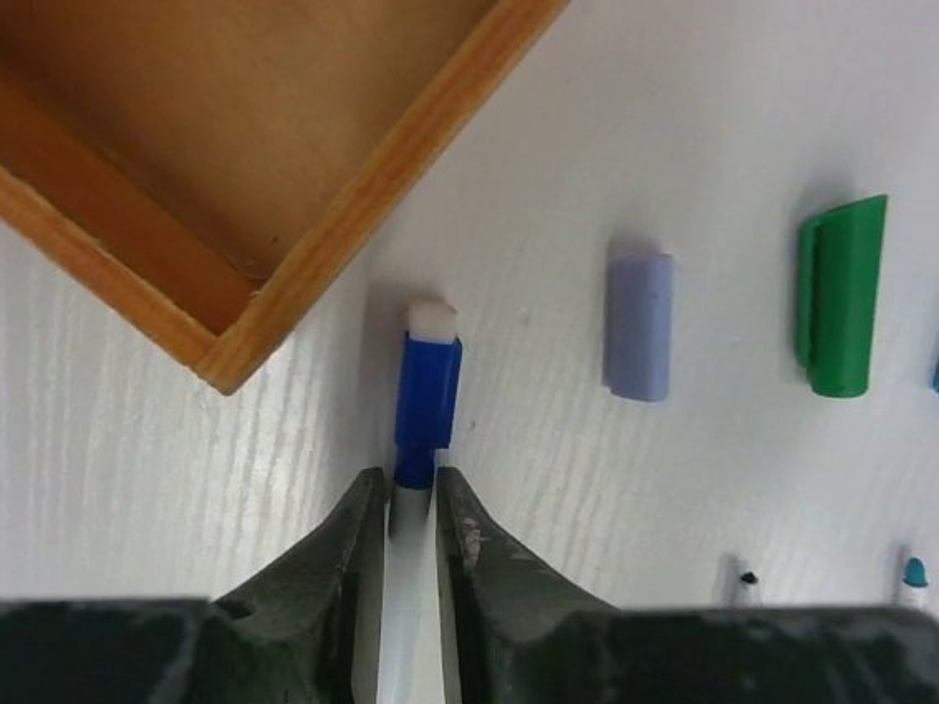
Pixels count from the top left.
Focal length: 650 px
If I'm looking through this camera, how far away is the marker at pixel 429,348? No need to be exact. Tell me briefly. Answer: In this image, the depth of the marker at pixel 429,348 is roughly 13 centimeters.
